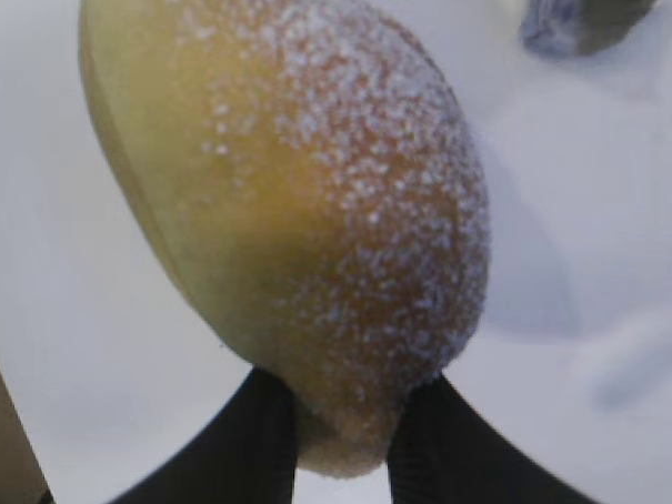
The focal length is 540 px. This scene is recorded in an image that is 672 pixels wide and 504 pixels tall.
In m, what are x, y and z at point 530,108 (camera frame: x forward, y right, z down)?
(0.149, 0.054, -0.040)

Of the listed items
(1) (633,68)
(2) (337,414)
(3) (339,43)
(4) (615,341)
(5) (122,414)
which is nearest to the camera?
(3) (339,43)

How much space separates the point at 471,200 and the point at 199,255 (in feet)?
0.144

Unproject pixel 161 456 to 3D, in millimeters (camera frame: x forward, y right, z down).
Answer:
(197, -62, 72)

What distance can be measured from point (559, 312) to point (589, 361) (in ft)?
0.063

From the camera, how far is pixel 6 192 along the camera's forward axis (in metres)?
0.175

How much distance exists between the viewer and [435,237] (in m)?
0.081

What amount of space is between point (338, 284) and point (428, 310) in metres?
0.015

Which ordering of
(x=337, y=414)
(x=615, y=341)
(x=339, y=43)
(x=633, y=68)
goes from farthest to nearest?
(x=615, y=341)
(x=633, y=68)
(x=337, y=414)
(x=339, y=43)

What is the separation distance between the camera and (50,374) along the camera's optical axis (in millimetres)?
193

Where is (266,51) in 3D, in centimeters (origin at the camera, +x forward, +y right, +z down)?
(7.2, -0.9, -2.7)

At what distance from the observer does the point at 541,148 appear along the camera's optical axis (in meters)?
0.152

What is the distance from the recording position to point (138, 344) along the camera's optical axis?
186mm

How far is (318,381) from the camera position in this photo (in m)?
0.091

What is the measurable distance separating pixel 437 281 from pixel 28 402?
0.175 metres

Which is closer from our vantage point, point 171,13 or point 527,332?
point 171,13

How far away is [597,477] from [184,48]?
18.2cm

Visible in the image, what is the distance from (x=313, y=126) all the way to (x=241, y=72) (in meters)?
0.012

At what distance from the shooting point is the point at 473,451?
0.246ft

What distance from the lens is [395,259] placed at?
79 mm

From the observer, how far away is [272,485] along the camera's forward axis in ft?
0.249

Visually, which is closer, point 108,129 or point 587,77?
point 108,129
